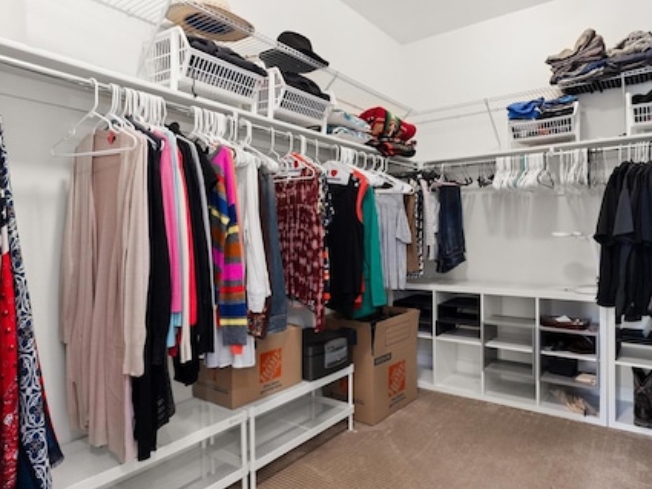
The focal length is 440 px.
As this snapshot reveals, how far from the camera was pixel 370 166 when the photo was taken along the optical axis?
10.2 feet

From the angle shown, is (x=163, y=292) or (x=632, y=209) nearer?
(x=163, y=292)

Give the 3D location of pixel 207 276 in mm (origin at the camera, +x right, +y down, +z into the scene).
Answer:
(-416, 115, 1613)

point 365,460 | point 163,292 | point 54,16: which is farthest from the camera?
point 365,460

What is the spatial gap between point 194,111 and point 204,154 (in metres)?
0.31

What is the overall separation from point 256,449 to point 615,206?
232 centimetres

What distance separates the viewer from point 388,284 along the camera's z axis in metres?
2.64

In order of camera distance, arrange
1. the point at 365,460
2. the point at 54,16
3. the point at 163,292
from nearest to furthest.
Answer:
the point at 163,292
the point at 54,16
the point at 365,460

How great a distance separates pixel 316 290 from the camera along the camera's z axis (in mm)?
2116

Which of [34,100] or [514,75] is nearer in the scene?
[34,100]

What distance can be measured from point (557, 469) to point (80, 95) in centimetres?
271

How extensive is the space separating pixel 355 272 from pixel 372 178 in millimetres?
620

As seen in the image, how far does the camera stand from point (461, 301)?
3.19 metres

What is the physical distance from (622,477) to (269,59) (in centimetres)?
275

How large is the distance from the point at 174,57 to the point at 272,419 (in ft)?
6.25

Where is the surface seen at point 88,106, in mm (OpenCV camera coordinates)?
(-955, -560, 1864)

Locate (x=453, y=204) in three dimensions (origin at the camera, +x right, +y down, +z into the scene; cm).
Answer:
(94, -29, 317)

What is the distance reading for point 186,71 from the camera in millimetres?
1877

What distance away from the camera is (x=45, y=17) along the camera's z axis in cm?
179

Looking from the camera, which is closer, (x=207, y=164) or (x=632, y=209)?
(x=207, y=164)

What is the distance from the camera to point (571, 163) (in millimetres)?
2785

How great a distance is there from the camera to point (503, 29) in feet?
10.9

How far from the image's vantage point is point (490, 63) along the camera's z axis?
3.39 metres
